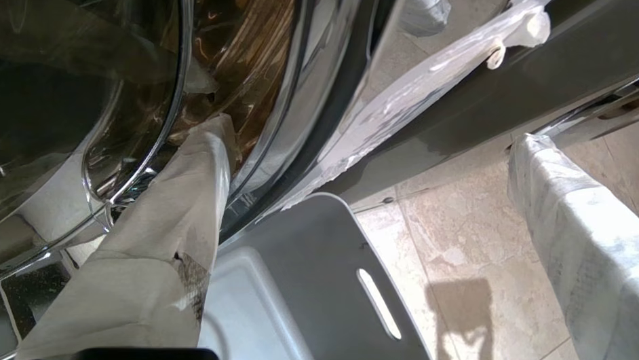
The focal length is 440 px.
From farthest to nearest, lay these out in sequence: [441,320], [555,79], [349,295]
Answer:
[441,320] → [349,295] → [555,79]

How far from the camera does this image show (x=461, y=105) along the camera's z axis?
0.894 feet

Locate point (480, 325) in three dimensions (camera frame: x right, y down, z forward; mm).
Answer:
(283, 255, 766)

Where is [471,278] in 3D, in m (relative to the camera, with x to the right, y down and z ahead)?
(0.272, 0.177, 0.782)

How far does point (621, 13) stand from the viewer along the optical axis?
0.594 ft

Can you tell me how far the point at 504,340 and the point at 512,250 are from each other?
16.8 centimetres

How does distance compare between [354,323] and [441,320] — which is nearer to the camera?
[354,323]

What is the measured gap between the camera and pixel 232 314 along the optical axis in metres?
0.611

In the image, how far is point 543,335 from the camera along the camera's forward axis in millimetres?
817

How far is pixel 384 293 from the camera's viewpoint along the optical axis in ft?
1.350

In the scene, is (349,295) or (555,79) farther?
(349,295)

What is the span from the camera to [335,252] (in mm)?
443

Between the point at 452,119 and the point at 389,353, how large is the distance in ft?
0.856

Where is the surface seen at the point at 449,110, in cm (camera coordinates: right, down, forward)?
(8.4, -4.5, 28.0)

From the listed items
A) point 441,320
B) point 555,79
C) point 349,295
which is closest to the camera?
point 555,79

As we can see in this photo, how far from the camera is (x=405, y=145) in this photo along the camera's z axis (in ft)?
1.126

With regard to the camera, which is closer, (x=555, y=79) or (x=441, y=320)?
(x=555, y=79)

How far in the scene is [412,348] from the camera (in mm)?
407

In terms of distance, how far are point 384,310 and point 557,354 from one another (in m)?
0.588

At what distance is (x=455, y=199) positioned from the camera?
811 millimetres

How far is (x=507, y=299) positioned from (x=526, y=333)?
0.232ft

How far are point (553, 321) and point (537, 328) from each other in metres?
0.048

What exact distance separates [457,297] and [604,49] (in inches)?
24.67
